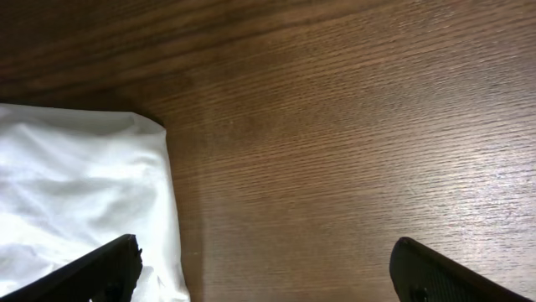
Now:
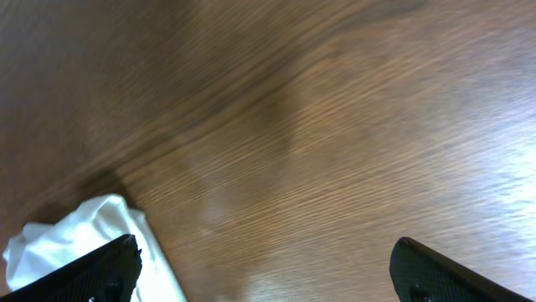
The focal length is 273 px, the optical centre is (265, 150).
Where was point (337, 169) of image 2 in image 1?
[490, 99]
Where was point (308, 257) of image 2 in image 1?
[404, 200]
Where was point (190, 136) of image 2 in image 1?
[305, 16]
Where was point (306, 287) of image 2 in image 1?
[386, 235]
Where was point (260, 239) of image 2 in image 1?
[350, 172]
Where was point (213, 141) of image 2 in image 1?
[338, 30]
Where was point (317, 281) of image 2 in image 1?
[402, 229]
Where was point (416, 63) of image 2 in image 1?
out of view
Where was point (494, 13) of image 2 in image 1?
out of view
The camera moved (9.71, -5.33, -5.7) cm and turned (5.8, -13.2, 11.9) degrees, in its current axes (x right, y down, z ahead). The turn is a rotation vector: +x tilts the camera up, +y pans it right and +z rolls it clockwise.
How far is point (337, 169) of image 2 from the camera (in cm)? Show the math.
In image 1: (490, 99)
Lens distortion: small
With the camera's turn undone = (490, 99) rotated by (-5.8, 13.2, -11.9) degrees = (596, 55)
Shift in x = 596 - 337 = 259 px
Pixels from centre = 596 - 265 = 331 px
Depth = (focal length · move right - pixels from centre · move ahead) / shift = (273 · 9.71 - 331 · (-5.7)) / 259 = (2650.83 - (-1886.7)) / 259 = 4537.53 / 259 = 17.5 cm
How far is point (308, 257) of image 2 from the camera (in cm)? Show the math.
In image 1: (404, 200)
Lens distortion: small
With the camera's turn undone = (404, 200) rotated by (-5.8, 13.2, -11.9) degrees = (512, 197)
Shift in x = 512 - 308 = 204 px
Pixels from centre = 512 - 265 = 247 px
Depth = (focal length · move right - pixels from centre · move ahead) / shift = (273 · 9.71 - 247 · (-5.7)) / 204 = (2650.83 - (-1407.9)) / 204 = 4058.73 / 204 = 19.9 cm
